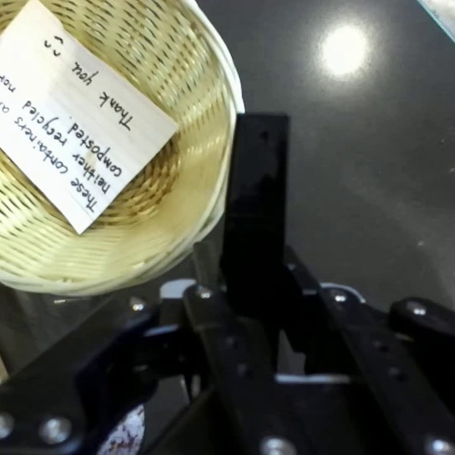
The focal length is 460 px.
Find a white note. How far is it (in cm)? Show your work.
Pixel: (62, 117)
Edges: (14, 162), (105, 63)
Apparent size = sqrt((105 - 14)**2 + (162 - 63)**2) = 134 px
Physical size ~ 7.5 cm
Distance = focal length * physical size / apparent size = 460 * 7.5 / 134 = 25.7 cm
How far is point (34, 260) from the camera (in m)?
0.21
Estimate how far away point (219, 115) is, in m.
0.21
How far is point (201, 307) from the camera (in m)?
0.12
